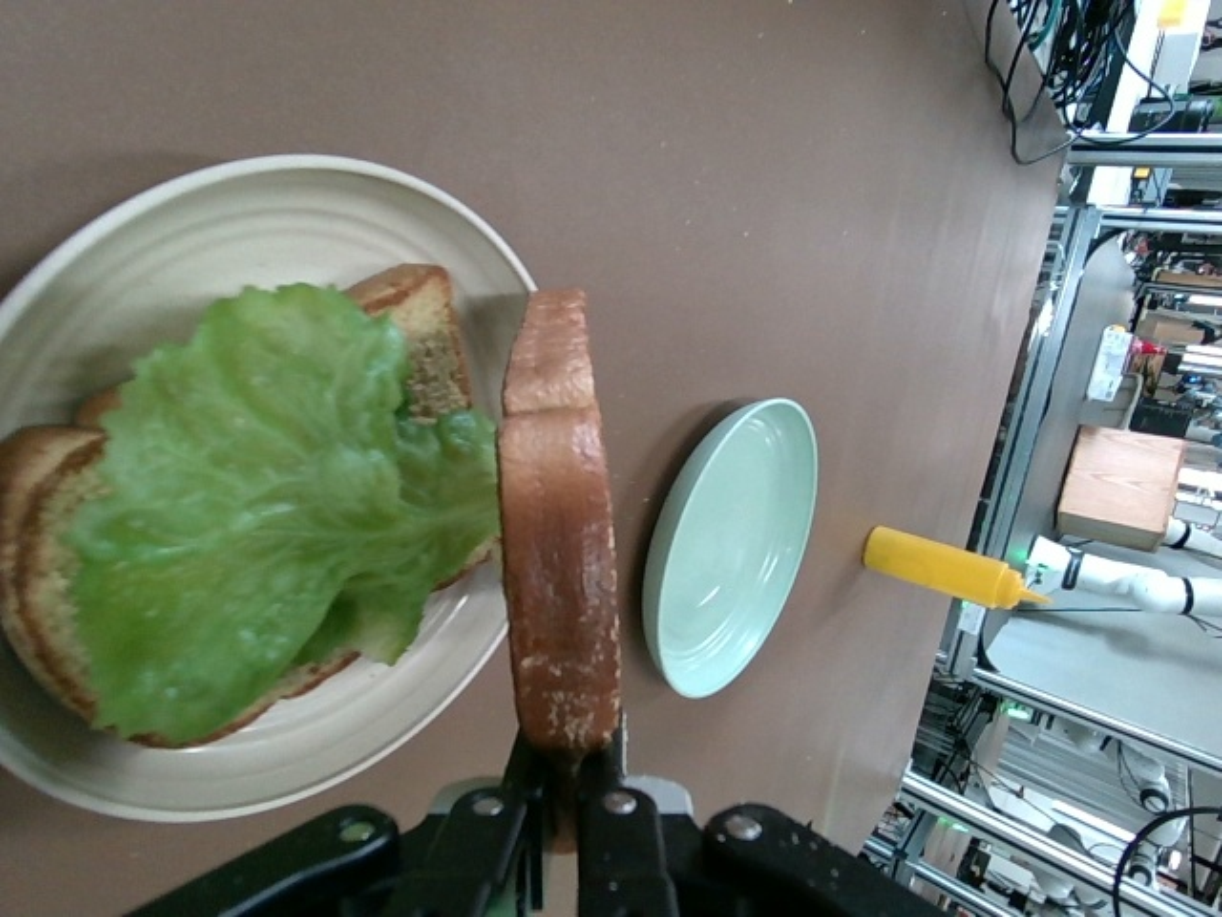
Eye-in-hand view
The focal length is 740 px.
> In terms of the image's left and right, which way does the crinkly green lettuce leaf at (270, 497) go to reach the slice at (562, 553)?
right
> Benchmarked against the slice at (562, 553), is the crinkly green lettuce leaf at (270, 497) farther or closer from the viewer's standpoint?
farther
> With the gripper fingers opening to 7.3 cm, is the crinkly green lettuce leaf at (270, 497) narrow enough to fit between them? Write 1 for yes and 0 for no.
0
